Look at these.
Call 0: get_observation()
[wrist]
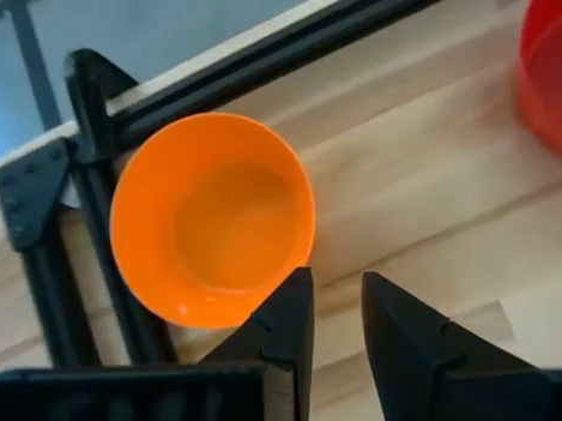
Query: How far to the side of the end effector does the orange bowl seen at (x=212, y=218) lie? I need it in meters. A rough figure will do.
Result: That's 0.07 metres to the left.
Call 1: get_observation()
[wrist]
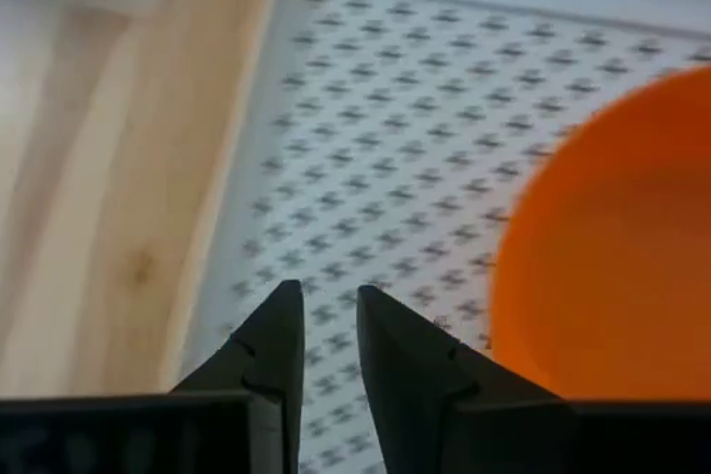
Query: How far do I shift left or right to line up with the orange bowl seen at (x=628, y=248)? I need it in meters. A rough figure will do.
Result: Estimate: 0.10 metres to the right.
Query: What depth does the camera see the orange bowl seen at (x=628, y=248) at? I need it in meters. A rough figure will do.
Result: Somewhere near 0.15 metres.
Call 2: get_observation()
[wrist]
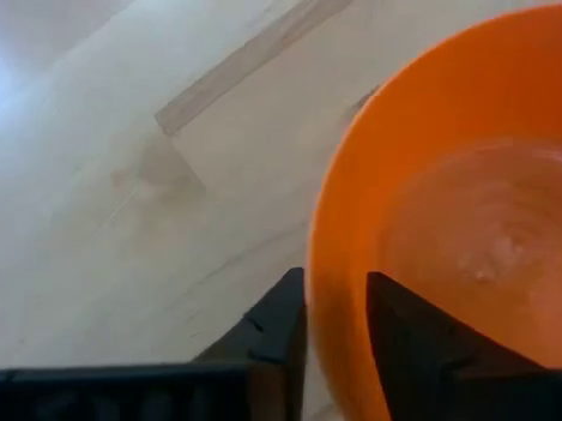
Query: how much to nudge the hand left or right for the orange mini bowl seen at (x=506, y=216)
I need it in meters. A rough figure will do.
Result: 0.05 metres to the right or so.
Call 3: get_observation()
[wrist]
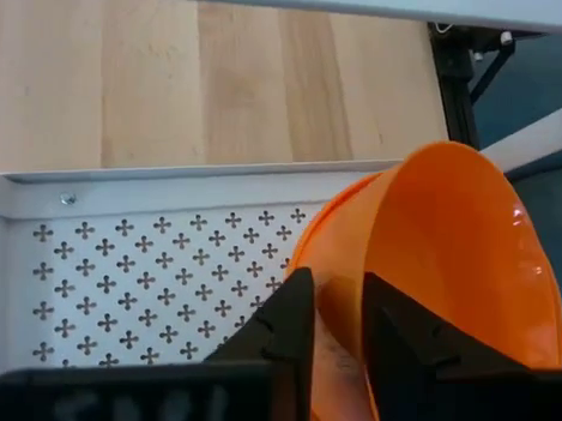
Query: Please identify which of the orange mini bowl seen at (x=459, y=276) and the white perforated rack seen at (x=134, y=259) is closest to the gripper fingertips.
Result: Go with the orange mini bowl.
